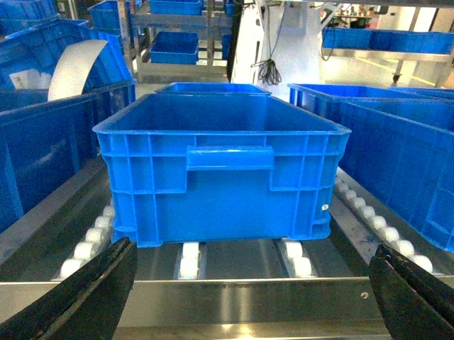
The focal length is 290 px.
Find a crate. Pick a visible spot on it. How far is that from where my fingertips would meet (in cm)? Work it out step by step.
Where the fingertips would meet: at (257, 240), depth ≈ 10.0 cm
Crate: at (227, 183), depth ≈ 36.2 cm
Forward = object depth - fingertip depth = 36.2 - 10.0 = 26.2 cm
Right of the fingertips ≈ -1.5 cm
Down from the fingertips ≈ -1.3 cm
Straight-line distance = √(forward² + right² + down²) = √(26.2² + (-1.5)² + (-1.3)²) = 26.3 cm
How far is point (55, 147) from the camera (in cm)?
52.4
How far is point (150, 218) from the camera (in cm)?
37.0
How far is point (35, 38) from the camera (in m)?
0.691
